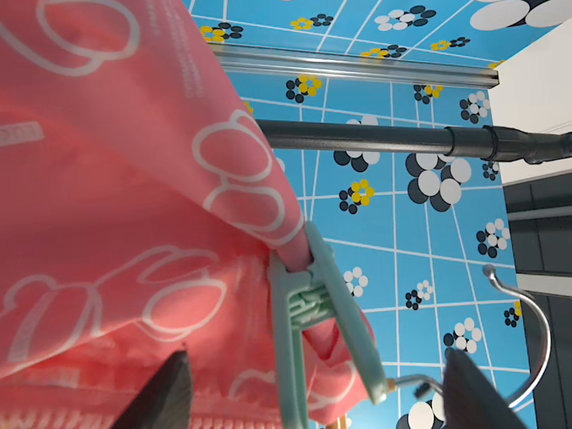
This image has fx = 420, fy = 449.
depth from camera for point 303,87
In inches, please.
31.3 inches
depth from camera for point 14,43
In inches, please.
4.2 inches
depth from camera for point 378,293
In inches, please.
30.2 inches
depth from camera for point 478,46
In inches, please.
28.8 inches
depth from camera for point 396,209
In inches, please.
31.1 inches
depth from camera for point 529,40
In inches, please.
27.8 inches
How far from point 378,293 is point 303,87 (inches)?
15.2 inches
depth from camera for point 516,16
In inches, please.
24.6 inches
